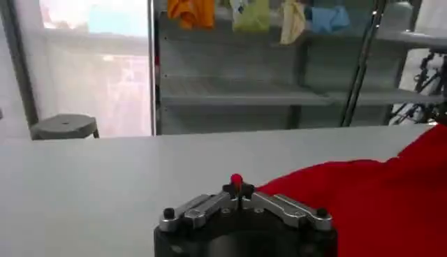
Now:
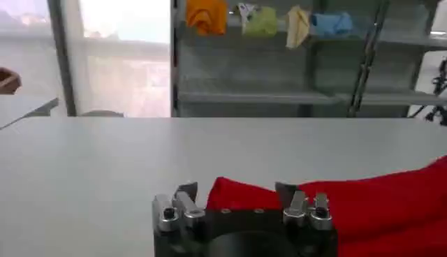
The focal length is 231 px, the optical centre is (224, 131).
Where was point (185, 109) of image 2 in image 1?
[168, 112]
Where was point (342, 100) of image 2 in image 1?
[337, 101]
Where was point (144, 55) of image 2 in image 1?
[118, 50]
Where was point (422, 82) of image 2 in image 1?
[405, 80]
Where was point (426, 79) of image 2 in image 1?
[409, 76]
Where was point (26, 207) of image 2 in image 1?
out of view
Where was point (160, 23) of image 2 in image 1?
[137, 13]
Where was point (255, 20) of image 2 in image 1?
[248, 13]
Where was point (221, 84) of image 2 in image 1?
[207, 83]
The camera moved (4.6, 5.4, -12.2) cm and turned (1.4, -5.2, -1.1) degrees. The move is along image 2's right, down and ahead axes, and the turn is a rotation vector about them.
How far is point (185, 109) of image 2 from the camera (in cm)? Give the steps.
Match in image 1: (168, 112)
Lens distortion: small
Without the rotation = (168, 112) rotated by (-1.4, 5.2, 1.1) degrees = (190, 117)
Shift in y = 117 − 109 = 8 px, too small to triangulate
Estimated depth ≈ 149.9 cm
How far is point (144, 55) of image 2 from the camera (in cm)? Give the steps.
Match in image 1: (118, 50)
Lens distortion: small
Without the rotation = (118, 50) rotated by (-1.4, 5.2, 1.1) degrees = (145, 57)
Shift in y = 57 − 55 = 2 px, too small to triangulate
Estimated depth ≈ 152.5 cm
